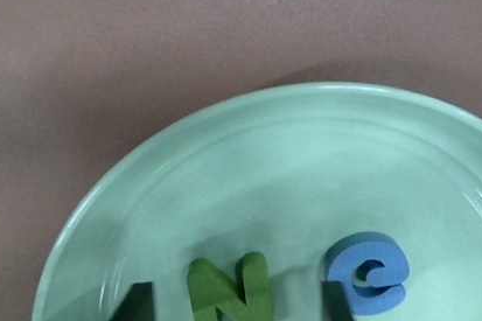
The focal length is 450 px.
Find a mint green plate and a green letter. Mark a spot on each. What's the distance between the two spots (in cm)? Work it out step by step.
Mint green plate: pixel (283, 171), depth ~ 16.3 cm
Green letter: pixel (215, 295), depth ~ 16.6 cm
Offset in the image plane ~ 5.3 cm
Depth offset = 16.6 - 16.3 = 0.3 cm
Total distance = sqrt(offset in the image plane**2 + depth offset**2) = sqrt(5.3**2 + 0.3**2) = 5.3 cm
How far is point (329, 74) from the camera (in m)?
0.160
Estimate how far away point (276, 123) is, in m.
0.154
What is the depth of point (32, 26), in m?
0.152
